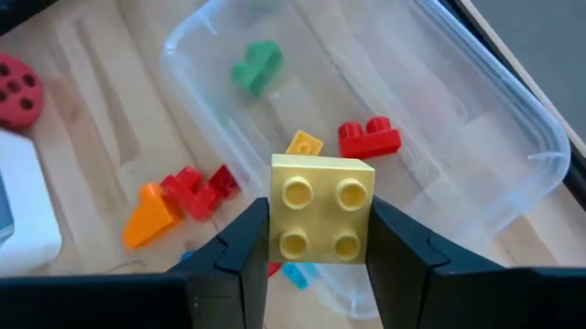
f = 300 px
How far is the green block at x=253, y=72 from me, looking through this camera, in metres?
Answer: 0.342 m.
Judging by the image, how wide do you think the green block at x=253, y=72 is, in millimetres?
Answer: 40 mm.
